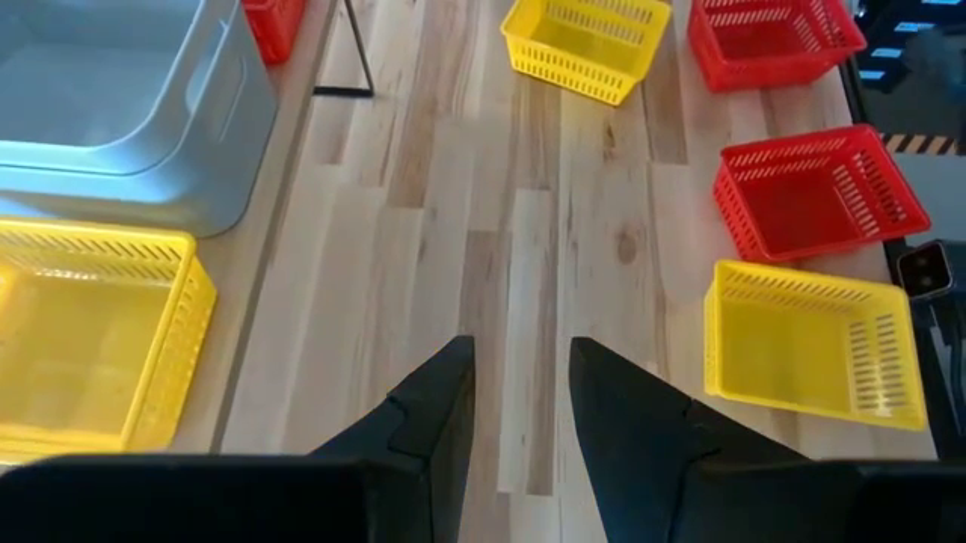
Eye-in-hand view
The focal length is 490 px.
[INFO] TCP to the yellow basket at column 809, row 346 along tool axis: 290 mm
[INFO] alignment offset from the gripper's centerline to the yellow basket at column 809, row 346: right by 278 mm and down by 151 mm
